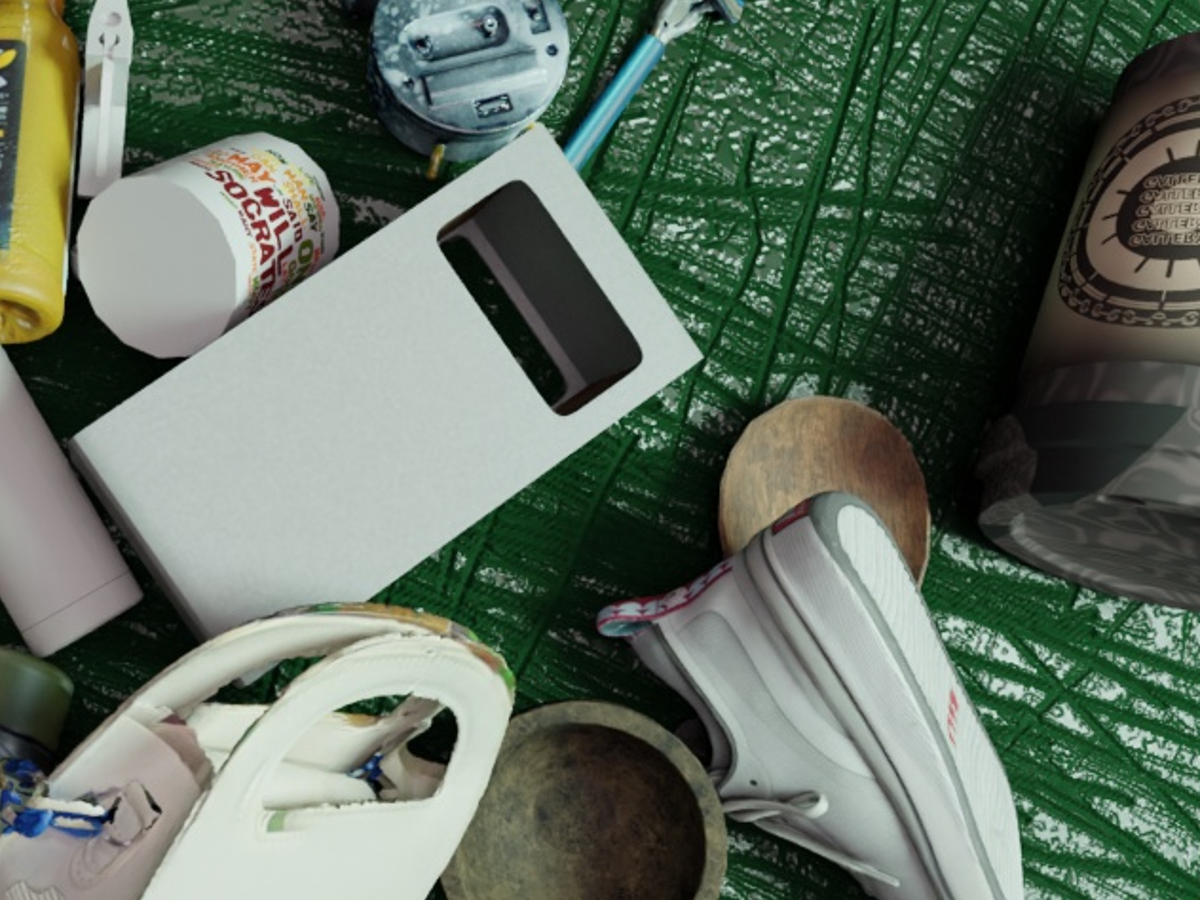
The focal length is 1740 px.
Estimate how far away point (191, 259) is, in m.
0.698
